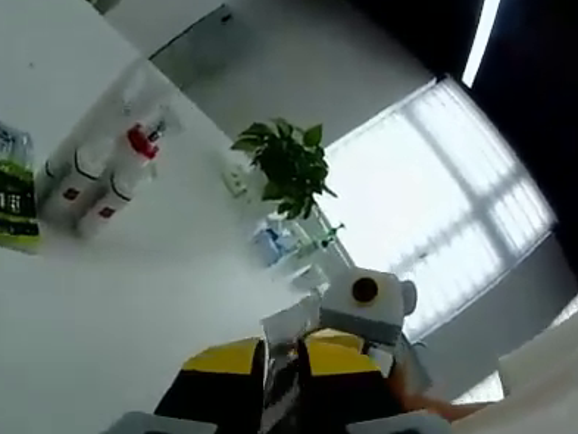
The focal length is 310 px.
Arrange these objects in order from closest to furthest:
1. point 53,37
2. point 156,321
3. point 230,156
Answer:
point 156,321
point 53,37
point 230,156

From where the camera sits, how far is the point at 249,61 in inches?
113.54

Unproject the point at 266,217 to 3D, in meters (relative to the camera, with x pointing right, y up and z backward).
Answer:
(-0.094, -0.001, -1.327)

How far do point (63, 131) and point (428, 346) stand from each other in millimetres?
2534

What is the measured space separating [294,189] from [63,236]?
0.828 meters

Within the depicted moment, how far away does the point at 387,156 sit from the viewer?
2.506 meters

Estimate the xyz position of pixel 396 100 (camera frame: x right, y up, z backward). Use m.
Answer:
(0.965, 1.018, -2.513)

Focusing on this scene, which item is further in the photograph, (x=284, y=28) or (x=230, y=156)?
(x=284, y=28)

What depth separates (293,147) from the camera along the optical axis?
103.7cm

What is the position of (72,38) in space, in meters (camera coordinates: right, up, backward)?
(-0.476, 0.386, -0.477)

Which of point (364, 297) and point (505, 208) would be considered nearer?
point (364, 297)

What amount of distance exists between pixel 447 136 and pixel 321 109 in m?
1.159

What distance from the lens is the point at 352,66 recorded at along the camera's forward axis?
2.651m

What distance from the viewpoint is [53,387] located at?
165 millimetres

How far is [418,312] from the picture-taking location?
220.8 cm

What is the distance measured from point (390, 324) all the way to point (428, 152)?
253.0 cm

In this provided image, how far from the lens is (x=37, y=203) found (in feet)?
0.797

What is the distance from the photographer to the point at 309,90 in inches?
106.17

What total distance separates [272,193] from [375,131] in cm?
187.1

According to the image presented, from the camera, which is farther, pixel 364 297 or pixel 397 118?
pixel 397 118

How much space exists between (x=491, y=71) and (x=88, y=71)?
9.220 feet

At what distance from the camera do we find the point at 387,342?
0.774ft

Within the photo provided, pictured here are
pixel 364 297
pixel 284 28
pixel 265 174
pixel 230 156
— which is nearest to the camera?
pixel 364 297
